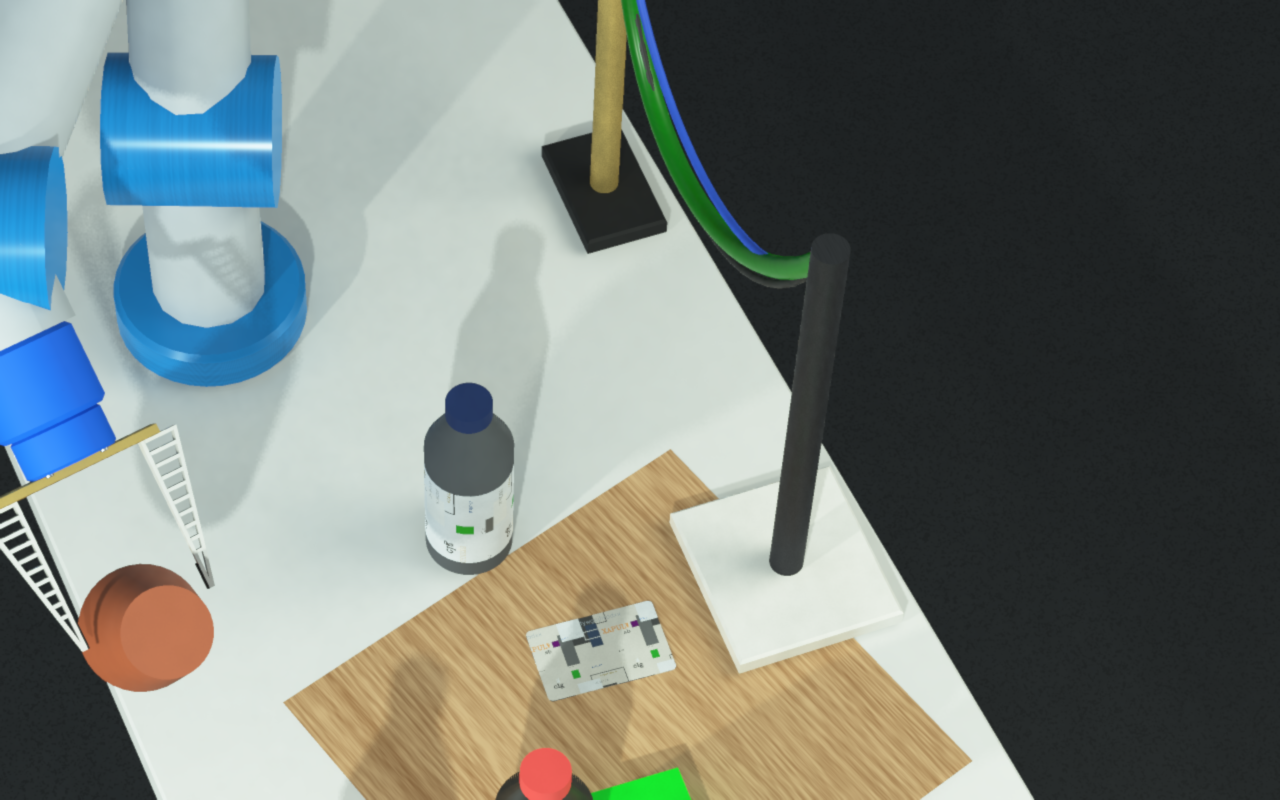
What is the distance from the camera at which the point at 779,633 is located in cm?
216.6

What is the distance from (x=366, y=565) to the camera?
220.1 cm

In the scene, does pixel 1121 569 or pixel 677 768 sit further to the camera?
pixel 1121 569

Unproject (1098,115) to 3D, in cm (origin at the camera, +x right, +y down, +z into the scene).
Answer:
(46.8, -29.1, 343.6)

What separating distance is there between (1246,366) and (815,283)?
1.410 metres

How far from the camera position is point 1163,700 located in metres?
3.041

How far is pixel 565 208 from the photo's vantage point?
7.804 ft

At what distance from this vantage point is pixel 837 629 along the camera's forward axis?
2.170 metres

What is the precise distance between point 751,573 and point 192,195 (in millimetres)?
435

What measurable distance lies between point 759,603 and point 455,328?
0.305 m

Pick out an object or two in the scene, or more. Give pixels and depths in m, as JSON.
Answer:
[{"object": "card", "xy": [600, 651], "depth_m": 2.170}, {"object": "bottle", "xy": [469, 483], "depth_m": 2.112}]

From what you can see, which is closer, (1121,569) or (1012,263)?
(1121,569)

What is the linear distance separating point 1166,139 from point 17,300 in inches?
70.78

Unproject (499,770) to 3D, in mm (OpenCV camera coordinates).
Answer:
(-88, 233, 2118)

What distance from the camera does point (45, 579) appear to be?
1.900m

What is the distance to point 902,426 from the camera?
3203mm

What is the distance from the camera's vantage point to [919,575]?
10.194ft
